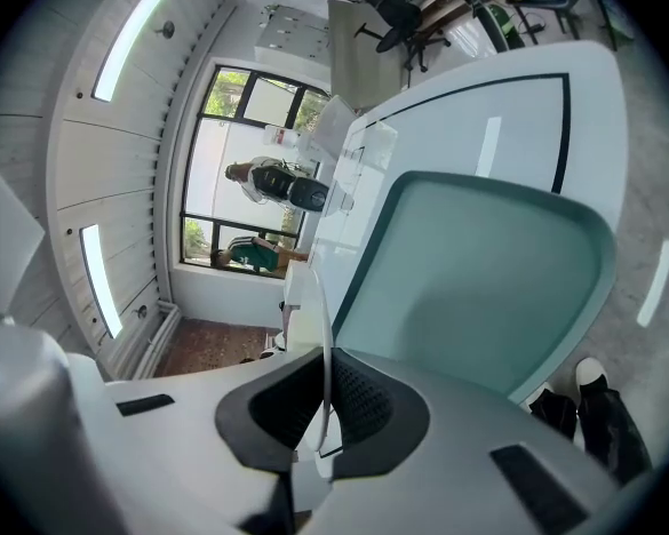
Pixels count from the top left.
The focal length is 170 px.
> Which one's further back, the placemat seen at 483,288 or the spot at 446,241?
The spot at 446,241
> Which one's further back, the spot at 236,279 or the spot at 259,150?
The spot at 236,279
> Which one's further back, the spot at 353,240 or the spot at 175,270?
The spot at 175,270
> Which one's further back, the spot at 486,297 or the spot at 341,167?
The spot at 341,167
> The spot at 341,167 and the placemat seen at 483,288: distance in cm?
50.0 cm
